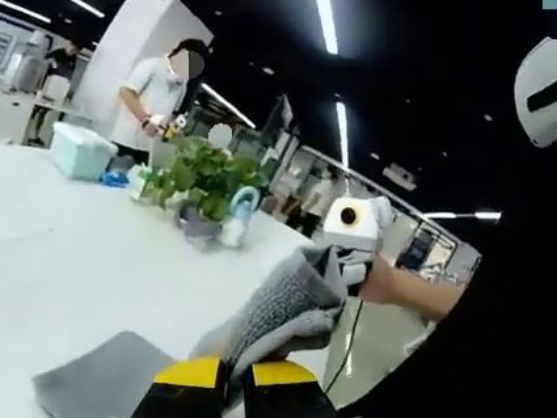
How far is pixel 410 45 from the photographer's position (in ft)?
6.841

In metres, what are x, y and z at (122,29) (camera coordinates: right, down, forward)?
(-1.931, -2.432, 2.656)

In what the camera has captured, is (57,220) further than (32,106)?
No

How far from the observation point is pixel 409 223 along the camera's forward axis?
5.342 metres

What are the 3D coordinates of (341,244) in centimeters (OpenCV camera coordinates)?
(8.1, 4.4, 34.8)

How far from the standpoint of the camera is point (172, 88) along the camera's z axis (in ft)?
4.842

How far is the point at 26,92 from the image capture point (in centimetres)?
195.7

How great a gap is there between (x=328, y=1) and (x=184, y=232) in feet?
6.984

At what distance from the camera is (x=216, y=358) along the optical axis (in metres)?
0.097

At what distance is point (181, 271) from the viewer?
564 millimetres

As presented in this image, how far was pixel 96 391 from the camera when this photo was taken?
194mm

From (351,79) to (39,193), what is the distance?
3.508 meters

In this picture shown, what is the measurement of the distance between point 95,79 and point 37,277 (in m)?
3.601

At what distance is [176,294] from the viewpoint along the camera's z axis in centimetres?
47.4

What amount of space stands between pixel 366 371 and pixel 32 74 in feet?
15.551

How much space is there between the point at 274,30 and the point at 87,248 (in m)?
3.359

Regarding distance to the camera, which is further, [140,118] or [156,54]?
[156,54]

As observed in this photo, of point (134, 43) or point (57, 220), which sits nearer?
point (57, 220)

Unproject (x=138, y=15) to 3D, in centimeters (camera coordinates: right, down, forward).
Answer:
(-169.2, -257.9, 260.5)

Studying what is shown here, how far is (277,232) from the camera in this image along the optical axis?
1.517m

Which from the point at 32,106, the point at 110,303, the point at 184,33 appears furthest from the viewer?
the point at 184,33

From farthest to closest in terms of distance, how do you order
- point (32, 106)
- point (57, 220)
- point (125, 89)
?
point (32, 106) → point (125, 89) → point (57, 220)

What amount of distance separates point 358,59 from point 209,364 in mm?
3320
